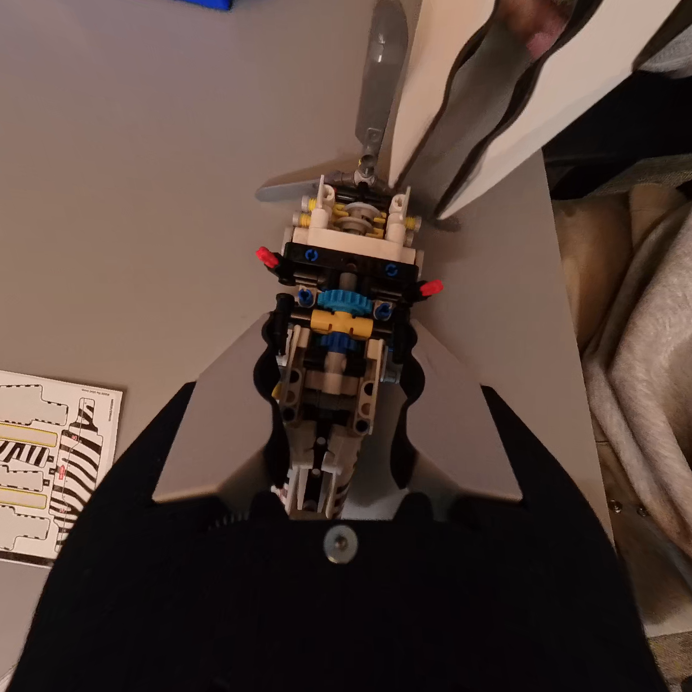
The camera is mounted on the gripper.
Find the depth of the spot at pixel x=469, y=192.
4.3 in, roughly.
Measured from the camera, is the spot at pixel x=0, y=592 farther than the spot at pixel x=119, y=679? Answer yes or no.
Yes
camera to the spot at pixel x=186, y=27 distance pls
Close to 6.7 in.
Is the gap between the camera and the spot at pixel x=102, y=45 smaller than 3 in? Answer yes or no.
No
Estimate depth: the spot at pixel x=274, y=372.
Its depth is about 4.1 in.
Camera distance of the spot at pixel x=105, y=291?
Depth: 6.6 in.
